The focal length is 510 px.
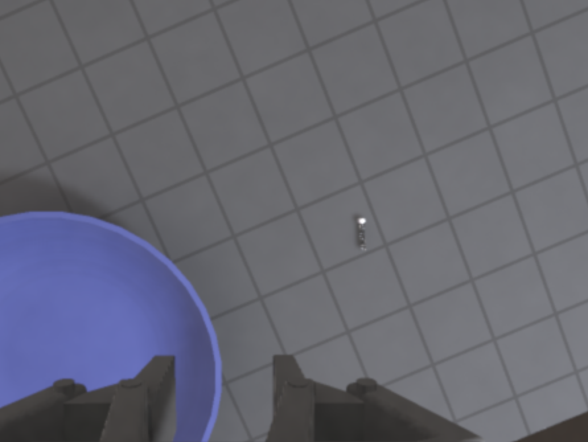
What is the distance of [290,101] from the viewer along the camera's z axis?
277 mm

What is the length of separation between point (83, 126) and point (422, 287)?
20.7 cm

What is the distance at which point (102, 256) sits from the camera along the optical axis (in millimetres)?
263

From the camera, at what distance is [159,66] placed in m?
0.268

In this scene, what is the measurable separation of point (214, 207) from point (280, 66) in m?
0.083

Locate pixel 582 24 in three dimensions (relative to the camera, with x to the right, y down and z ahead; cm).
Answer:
(15.4, -10.5, 28.8)

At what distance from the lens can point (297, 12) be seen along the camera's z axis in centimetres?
27.2

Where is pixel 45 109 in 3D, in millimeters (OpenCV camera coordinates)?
(-132, -60, 265)

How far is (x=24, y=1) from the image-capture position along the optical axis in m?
0.258

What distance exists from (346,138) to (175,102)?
0.095 m

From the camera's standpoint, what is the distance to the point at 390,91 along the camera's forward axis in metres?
0.281

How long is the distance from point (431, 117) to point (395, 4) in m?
0.062

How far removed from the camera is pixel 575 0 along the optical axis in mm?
286

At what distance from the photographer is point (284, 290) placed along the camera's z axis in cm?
28.7
